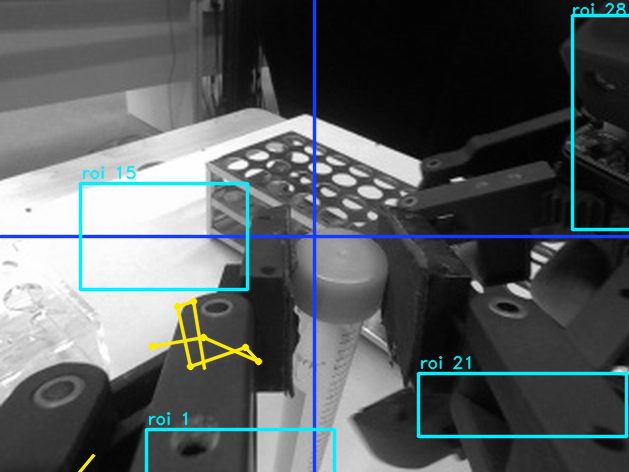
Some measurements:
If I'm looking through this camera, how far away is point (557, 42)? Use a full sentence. Point (557, 42) appears at a camera distance of 0.92 m.
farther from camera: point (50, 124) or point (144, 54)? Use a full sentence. Comparing point (50, 124) with point (144, 54), the object at greater depth is point (50, 124).
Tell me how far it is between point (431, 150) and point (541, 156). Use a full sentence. The estimated distance from point (541, 156) to point (431, 150) is 1.11 m.
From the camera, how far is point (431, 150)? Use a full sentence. The distance between the lens and point (431, 150) is 1.21 m.
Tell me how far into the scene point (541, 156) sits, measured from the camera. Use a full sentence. Point (541, 156) lies at roughly 0.15 m from the camera.
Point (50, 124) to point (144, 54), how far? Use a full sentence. The estimated distance from point (144, 54) to point (50, 124) is 0.80 m.
